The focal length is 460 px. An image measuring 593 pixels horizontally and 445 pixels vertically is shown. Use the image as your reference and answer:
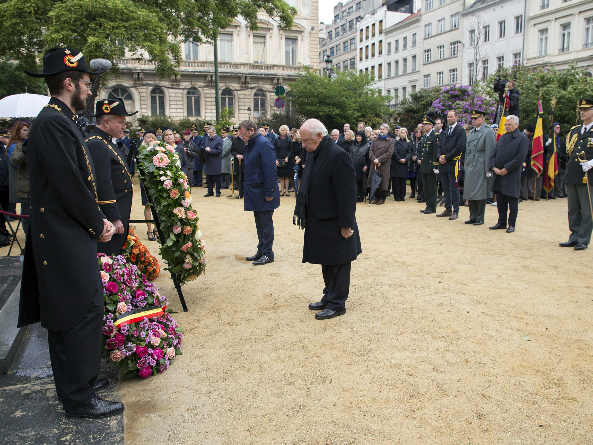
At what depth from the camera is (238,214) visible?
11214 mm

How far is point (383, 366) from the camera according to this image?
3669 millimetres

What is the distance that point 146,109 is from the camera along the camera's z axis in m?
40.6

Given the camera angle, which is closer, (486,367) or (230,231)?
(486,367)

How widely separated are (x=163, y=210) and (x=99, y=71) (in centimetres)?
156

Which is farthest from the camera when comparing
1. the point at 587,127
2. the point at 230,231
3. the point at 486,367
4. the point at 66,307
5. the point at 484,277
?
the point at 230,231

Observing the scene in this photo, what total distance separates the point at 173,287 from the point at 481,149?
7.01m

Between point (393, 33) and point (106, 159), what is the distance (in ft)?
214

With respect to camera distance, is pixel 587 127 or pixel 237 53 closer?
pixel 587 127

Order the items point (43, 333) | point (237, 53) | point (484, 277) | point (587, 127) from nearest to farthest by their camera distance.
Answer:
1. point (43, 333)
2. point (484, 277)
3. point (587, 127)
4. point (237, 53)

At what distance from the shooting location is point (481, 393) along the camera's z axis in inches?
127

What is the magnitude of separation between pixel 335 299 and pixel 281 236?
4104 millimetres

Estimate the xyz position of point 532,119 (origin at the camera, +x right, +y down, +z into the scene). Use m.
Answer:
(8.36, -3.63, 16.20)

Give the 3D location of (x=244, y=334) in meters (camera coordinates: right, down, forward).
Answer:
(-0.49, 1.06, 4.35)

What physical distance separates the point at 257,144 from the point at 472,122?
220 inches

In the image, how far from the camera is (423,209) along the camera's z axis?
1181 cm

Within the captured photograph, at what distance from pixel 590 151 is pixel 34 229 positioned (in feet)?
25.8

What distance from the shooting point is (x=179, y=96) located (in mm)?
41956

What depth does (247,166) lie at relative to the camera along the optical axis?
671 centimetres

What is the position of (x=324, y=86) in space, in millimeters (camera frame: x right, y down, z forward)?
(2043, -9821, 33236)

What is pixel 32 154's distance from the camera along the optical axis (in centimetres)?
271

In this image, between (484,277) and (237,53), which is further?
(237,53)

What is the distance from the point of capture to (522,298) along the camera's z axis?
17.0 ft
